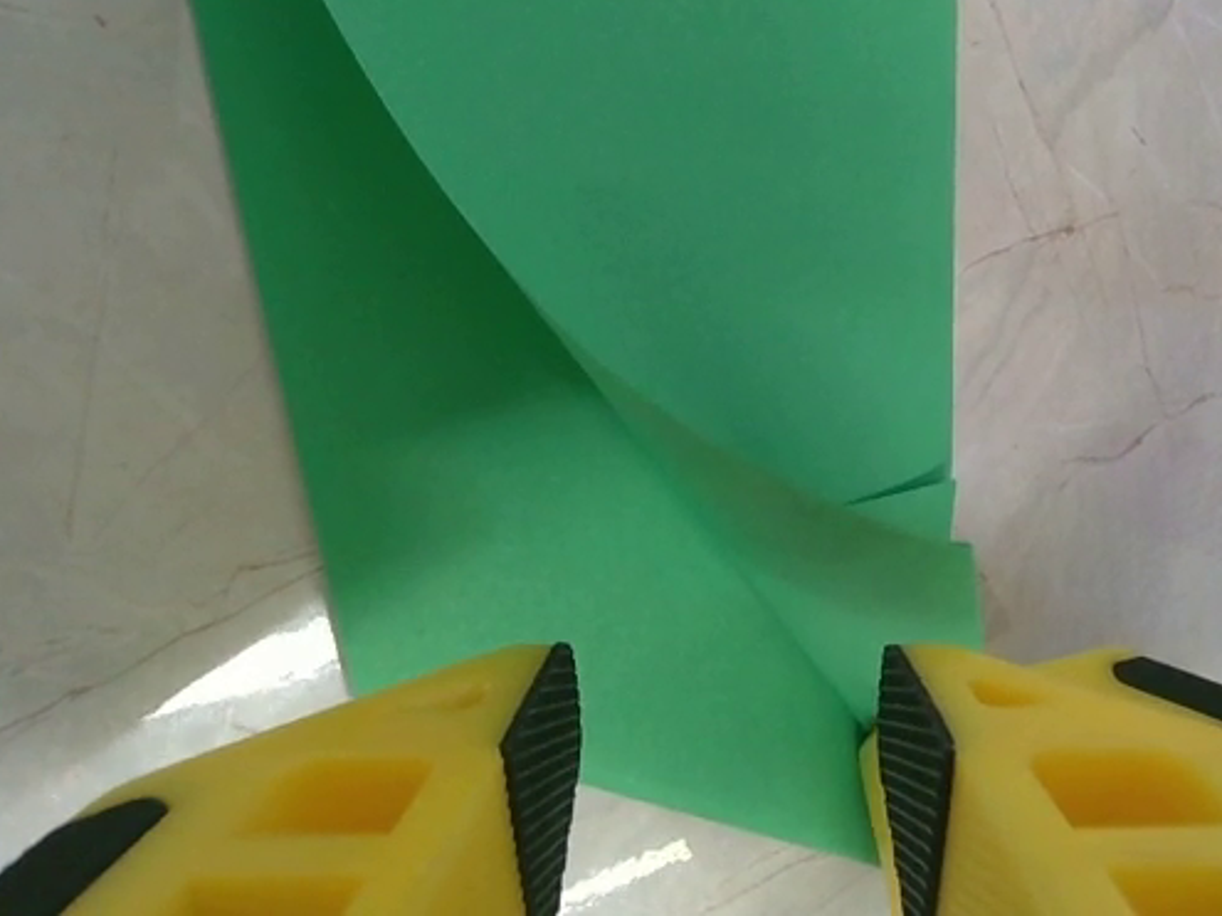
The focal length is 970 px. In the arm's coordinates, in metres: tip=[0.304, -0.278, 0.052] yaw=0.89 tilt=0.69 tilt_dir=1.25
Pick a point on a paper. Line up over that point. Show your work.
Paper: at (638, 176)
Going straight down, the gripper lands at: (559, 566)
Offset right in the picture ≈ 0.013 m
Offset up in the picture ≈ 0.046 m
Picture right, in the arm's axes = (cos(yaw), sin(yaw)) = (cos(0.89), sin(0.89)) = (0.629, 0.777)
Picture up, in the arm's axes = (-sin(yaw), cos(yaw)) = (-0.777, 0.629)
Move = offset right · picture right + offset up · picture up = 0.013 · (0.629, 0.777) + 0.046 · (-0.777, 0.629) = (-0.028, 0.039) m
New position = tip + move = (0.304, -0.278) + (-0.028, 0.039) = (0.276, -0.239) m
Length of the move = √((-0.028)² + 0.039²) = 0.048 m
Lined up to begin with (within 0.02 m)? 0.048 ≥ 0.02, so no
